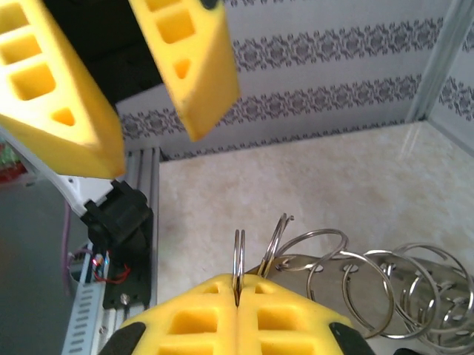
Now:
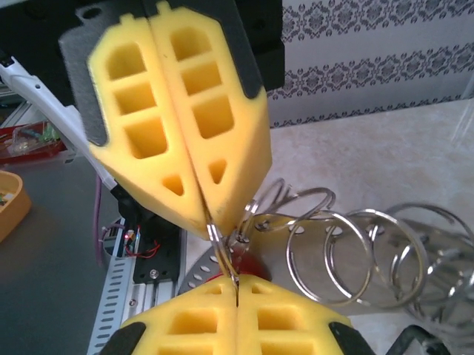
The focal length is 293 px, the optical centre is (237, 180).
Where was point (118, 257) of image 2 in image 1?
[86, 284]
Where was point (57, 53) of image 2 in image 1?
moved
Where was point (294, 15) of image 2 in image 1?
[256, 47]
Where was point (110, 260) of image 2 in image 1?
[78, 287]
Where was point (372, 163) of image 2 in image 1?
[331, 182]
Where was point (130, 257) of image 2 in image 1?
[99, 283]
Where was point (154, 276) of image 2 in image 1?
[125, 301]
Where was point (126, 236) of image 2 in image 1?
[94, 261]
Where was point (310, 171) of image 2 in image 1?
[275, 191]
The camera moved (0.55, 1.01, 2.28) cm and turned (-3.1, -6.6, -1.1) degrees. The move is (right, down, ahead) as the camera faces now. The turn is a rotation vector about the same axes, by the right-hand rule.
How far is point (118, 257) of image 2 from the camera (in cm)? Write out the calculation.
Match in image 1: (86, 284)
Lens distortion: small
Without the rotation = (86, 284) rotated by (3.1, 6.6, 1.1) degrees = (127, 259)
Shift in x = 127 - 118 = 9 px, too small to triangulate
Depth ≈ 48.6 cm
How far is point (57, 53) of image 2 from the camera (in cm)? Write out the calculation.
Match in image 1: it moved, so can't triangulate
Depth ≈ 10.5 cm
